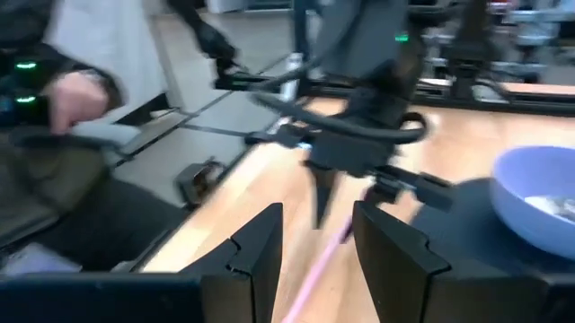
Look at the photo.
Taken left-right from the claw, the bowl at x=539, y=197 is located 29.2 centimeters right.
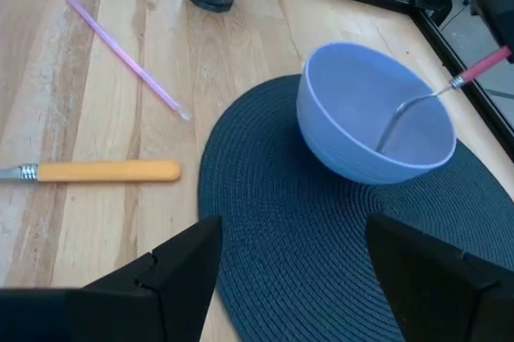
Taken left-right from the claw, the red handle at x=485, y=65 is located 17.1 centimeters right.
